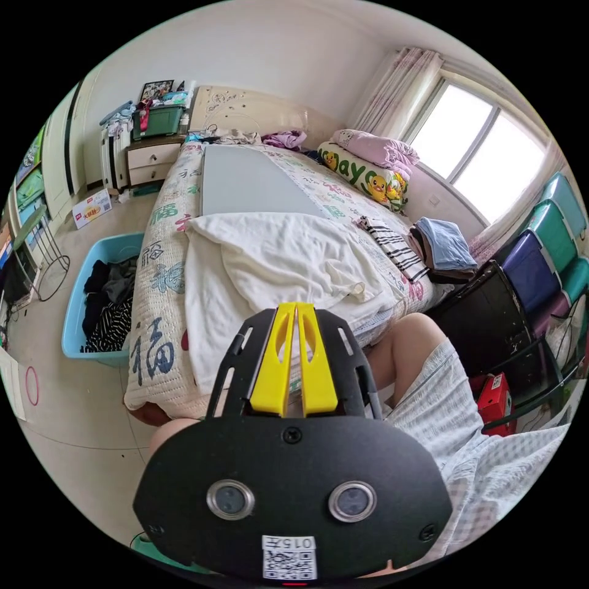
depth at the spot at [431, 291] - 709 mm
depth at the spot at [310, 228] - 448 mm
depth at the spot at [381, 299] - 438 mm
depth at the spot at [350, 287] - 382 mm
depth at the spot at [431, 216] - 1249 mm
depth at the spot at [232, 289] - 293 mm
